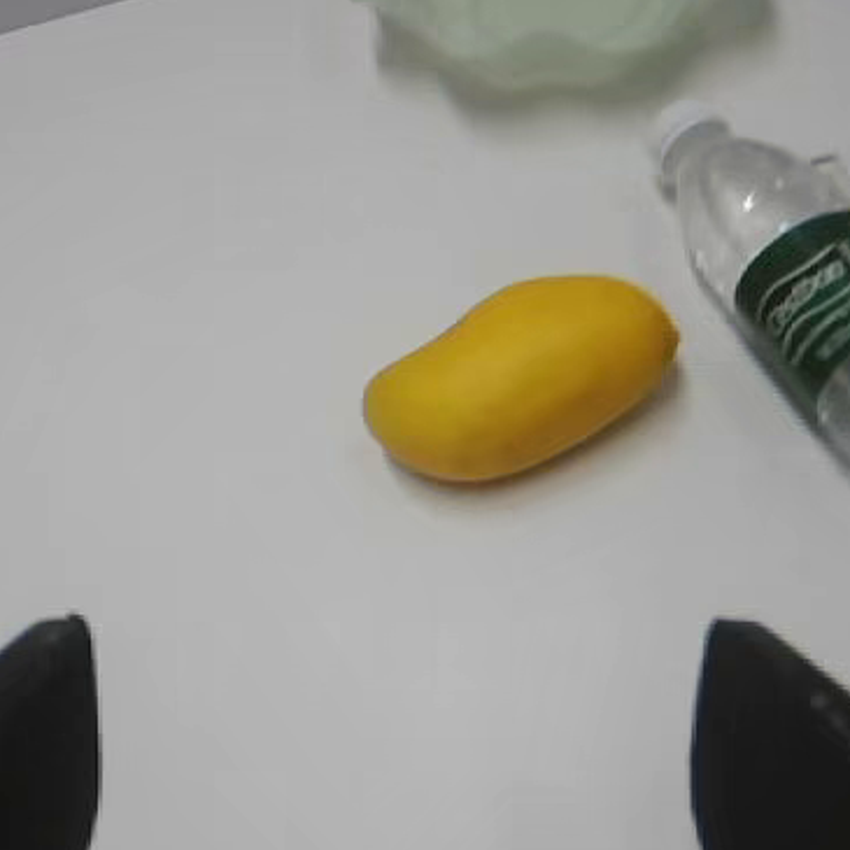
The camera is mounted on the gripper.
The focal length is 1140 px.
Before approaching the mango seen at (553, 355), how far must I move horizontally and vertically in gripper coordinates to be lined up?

You'd move 6.3 centimeters to the right and 5.6 centimeters down.

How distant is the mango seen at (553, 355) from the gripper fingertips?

I estimate 29.7 centimeters.

